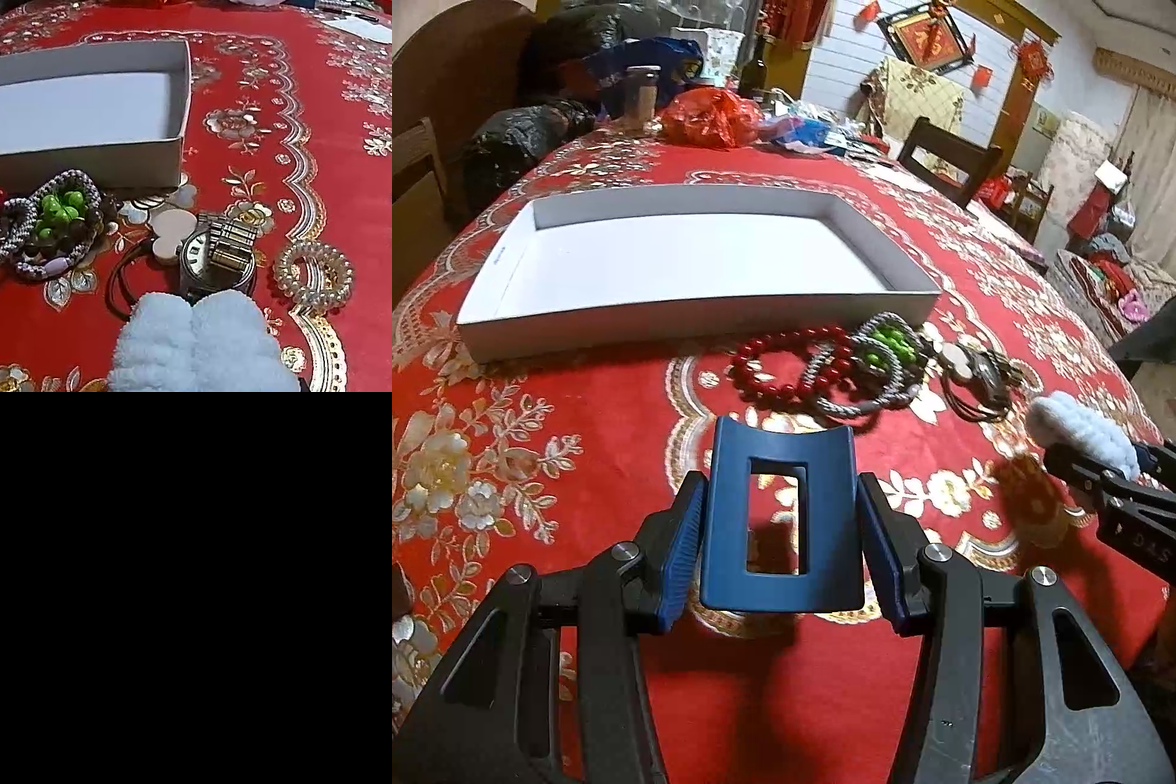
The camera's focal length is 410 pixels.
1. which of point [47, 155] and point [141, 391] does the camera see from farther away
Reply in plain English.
Point [47, 155] is further.
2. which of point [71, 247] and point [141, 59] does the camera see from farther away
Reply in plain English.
Point [141, 59] is further.
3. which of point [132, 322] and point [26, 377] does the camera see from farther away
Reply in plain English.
Point [26, 377] is further.
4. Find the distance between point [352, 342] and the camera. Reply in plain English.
166 millimetres from the camera.
